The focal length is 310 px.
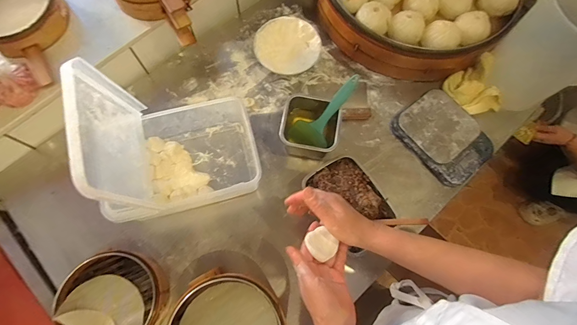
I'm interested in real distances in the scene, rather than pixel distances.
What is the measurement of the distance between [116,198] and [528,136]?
1.313 meters

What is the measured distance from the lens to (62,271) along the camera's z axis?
62.3 cm

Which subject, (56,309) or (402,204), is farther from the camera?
(402,204)

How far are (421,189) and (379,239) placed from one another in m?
0.311

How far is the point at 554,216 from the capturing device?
1.445 meters

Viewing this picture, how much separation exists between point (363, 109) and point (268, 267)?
1.366ft

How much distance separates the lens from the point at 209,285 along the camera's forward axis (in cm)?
50.2

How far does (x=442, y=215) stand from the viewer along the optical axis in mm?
1476

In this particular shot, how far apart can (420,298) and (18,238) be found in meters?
0.782

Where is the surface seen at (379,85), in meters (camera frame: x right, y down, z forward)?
(0.227, -0.193, 0.782)

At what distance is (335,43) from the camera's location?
80.5 centimetres

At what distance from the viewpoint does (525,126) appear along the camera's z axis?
1.141 metres

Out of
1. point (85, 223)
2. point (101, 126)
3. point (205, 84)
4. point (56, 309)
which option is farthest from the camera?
point (205, 84)

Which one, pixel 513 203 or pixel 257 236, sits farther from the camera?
pixel 513 203

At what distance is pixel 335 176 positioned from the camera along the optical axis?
62.5 centimetres

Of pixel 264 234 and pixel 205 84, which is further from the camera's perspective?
pixel 205 84

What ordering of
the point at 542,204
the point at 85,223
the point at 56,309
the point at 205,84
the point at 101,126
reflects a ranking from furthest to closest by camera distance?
the point at 542,204 → the point at 205,84 → the point at 85,223 → the point at 56,309 → the point at 101,126

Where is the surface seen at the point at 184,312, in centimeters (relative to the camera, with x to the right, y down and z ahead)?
(-16.2, 23.3, 48.6)

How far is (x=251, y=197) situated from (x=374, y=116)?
34.8 centimetres

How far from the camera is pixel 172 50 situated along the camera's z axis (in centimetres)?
77.9

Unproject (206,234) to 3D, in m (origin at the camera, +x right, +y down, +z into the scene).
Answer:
(-0.172, 0.151, 0.655)

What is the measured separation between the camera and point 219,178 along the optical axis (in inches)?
27.11

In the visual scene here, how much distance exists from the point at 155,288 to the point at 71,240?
0.235m
